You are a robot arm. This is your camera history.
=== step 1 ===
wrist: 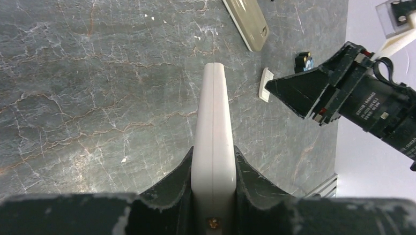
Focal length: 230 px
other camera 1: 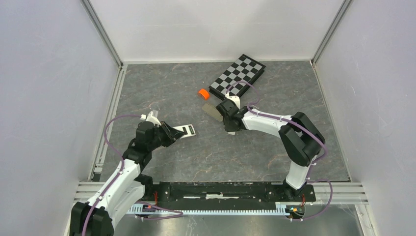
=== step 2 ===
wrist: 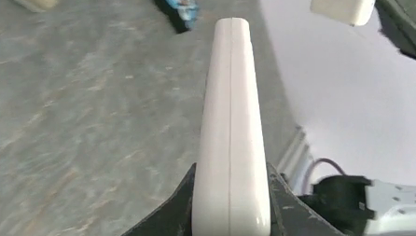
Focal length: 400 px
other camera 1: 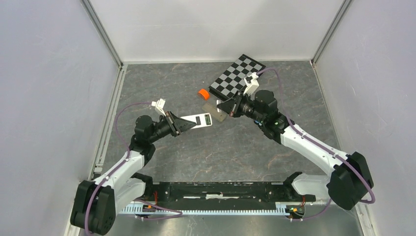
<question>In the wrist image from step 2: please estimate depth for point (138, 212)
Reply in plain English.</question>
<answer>The depth at point (138, 212) is 36.2 centimeters.</answer>
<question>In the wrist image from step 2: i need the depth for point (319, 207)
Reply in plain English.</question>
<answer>From where the picture was taken, point (319, 207) is about 53.5 centimeters away.</answer>
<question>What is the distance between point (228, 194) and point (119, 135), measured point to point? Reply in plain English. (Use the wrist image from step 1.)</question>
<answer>Measured point to point, point (228, 194) and point (119, 135) are 14.7 centimeters apart.</answer>
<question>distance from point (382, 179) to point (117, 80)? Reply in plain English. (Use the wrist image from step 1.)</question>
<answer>Going straight from point (382, 179) to point (117, 80) covers 81.8 centimeters.</answer>
